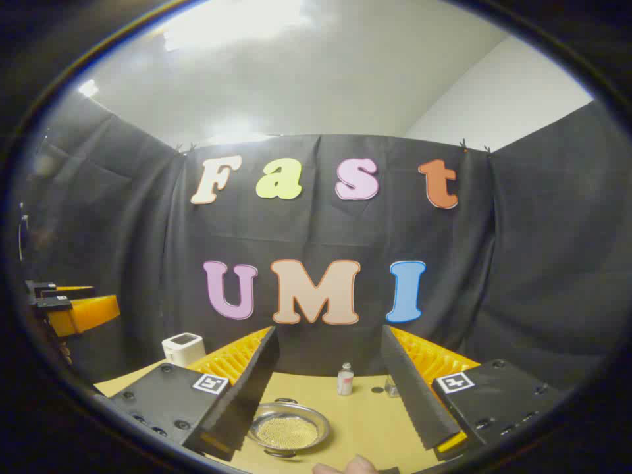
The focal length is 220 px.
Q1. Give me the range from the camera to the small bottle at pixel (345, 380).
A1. The distance between the camera and the small bottle at pixel (345, 380) comes out to 61.9 cm.

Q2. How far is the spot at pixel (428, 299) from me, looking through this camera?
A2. The z-distance from the camera to the spot at pixel (428, 299) is 77.4 cm.

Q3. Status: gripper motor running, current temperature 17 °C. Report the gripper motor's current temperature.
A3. 17 °C

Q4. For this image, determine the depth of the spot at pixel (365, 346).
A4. The spot at pixel (365, 346) sits 79.4 cm from the camera.

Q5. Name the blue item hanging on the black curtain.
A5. The letter I

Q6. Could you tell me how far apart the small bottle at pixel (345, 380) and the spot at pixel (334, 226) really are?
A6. A string stretched from the small bottle at pixel (345, 380) to the spot at pixel (334, 226) would measure 71.7 cm.

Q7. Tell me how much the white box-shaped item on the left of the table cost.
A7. I can't tell its price from the photo.

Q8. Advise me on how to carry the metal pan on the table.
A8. Keep it level with both handles

